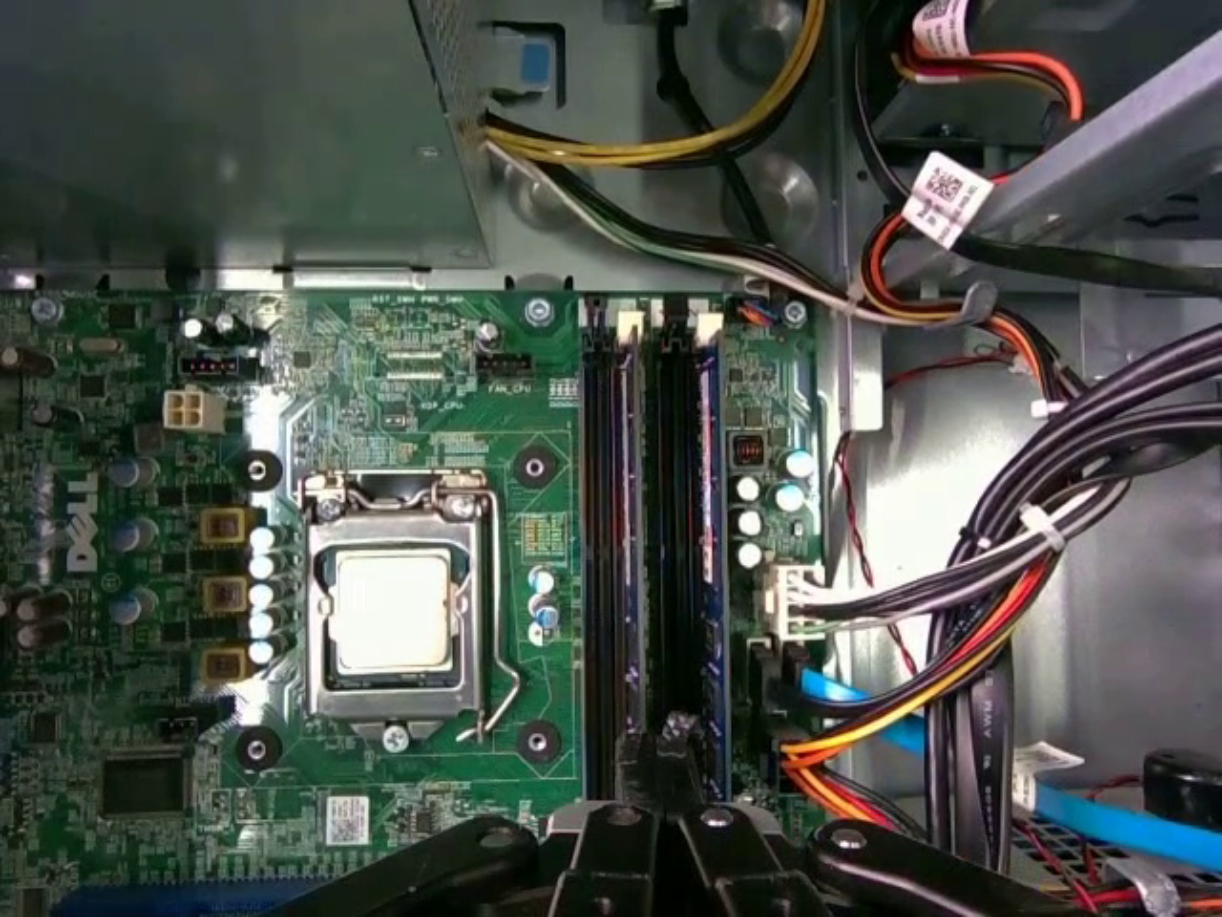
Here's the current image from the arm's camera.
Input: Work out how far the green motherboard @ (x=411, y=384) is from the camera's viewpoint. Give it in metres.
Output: It's 0.209 m away.
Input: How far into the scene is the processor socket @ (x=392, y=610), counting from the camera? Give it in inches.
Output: That's 7.9 in.
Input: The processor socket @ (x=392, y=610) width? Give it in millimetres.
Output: My estimate is 31 mm.
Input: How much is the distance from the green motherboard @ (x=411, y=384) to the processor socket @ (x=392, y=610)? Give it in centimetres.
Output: The distance is about 6.1 cm.
